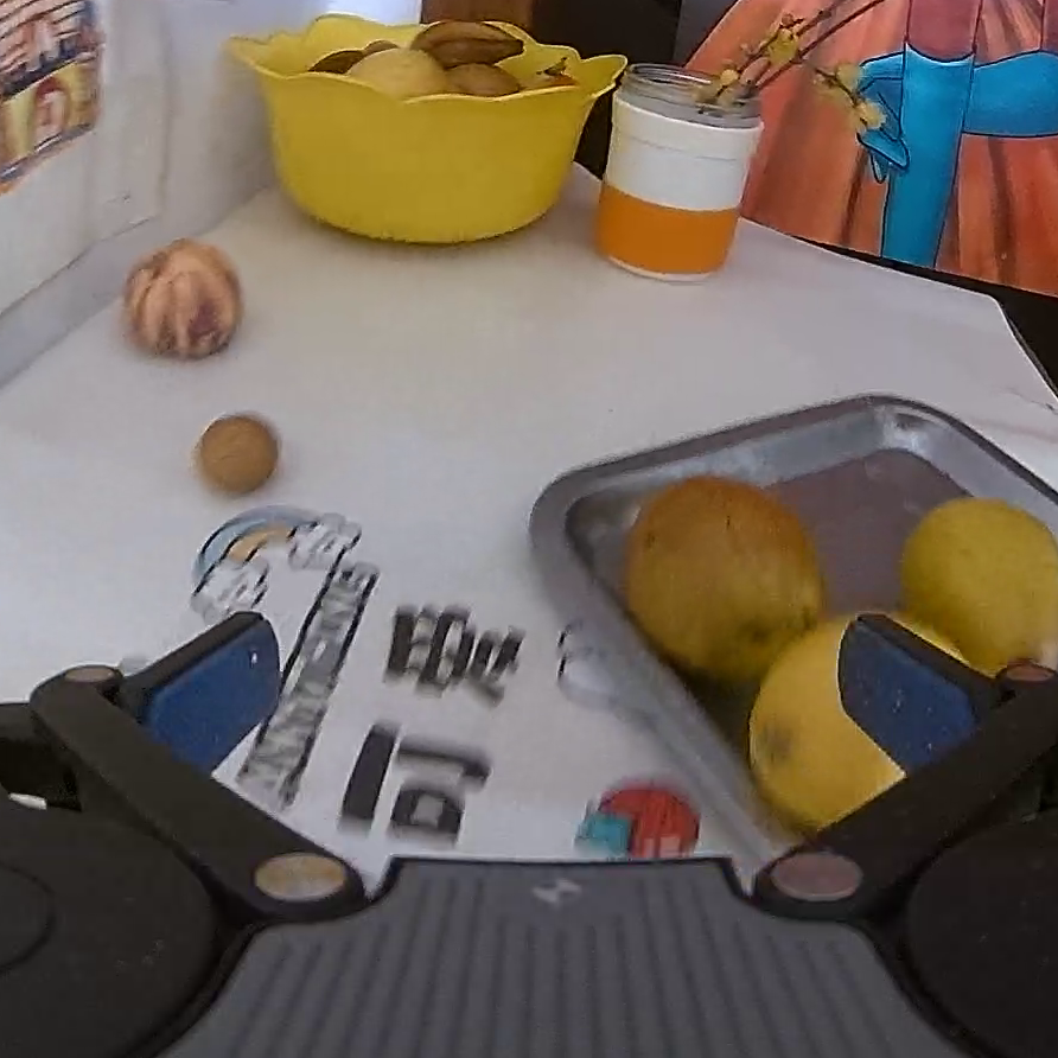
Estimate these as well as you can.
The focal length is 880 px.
Carrying the white-and-orange cup to the yellow bowl @ x=435, y=166 means a horizontal move to the left in the frame.
To place the metal tray @ x=858, y=466 at the yellow bowl @ x=435, y=166, the robot would have to move it horizontally to the left in the image.
Going from the metal tray @ x=858, y=466 to the large yellow fruit @ x=719, y=562 in camera left/right, up/down and forward/back terms: 8 centimetres to the left, 2 centimetres down and 11 centimetres back.
Pushing the large yellow fruit @ x=719, y=562 to the white-and-orange cup moves it, in depth from the camera, farther
